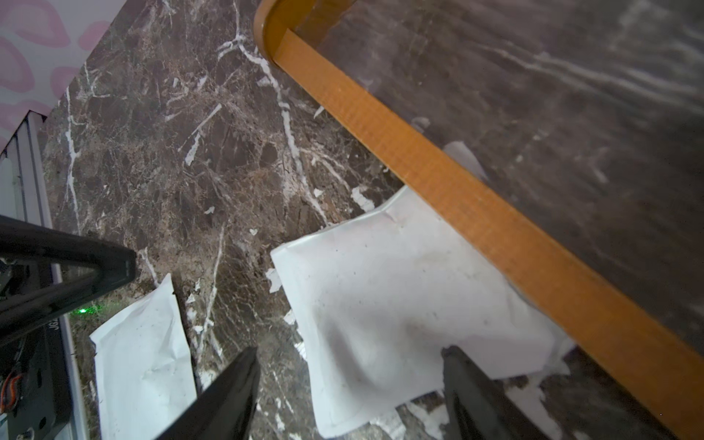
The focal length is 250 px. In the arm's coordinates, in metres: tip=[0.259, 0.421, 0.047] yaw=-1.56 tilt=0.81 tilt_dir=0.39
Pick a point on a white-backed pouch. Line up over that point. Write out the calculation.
White-backed pouch: pixel (399, 304)
Spot straight below the gripper: (369, 349)
Error right in the image: about 0.015 m
Error up in the image: about 0.019 m
Image right, in the arm's axes = (cos(yaw), sin(yaw)) = (cos(-1.56), sin(-1.56)) = (0.011, -1.000)
Image up, in the arm's axes = (-sin(yaw), cos(yaw)) = (1.000, 0.011)
Move = error right * image right + error up * image up = 0.015 * (0.011, -1.000) + 0.019 * (1.000, 0.011) = (0.019, -0.015) m
Target = tip + move = (0.259, 0.421) + (0.019, -0.015) = (0.278, 0.406) m
Distance to move = sqrt(0.019^2 + (-0.015)^2) = 0.024 m
Lined up already (within 0.02 m)? 0.024 >= 0.02, so no
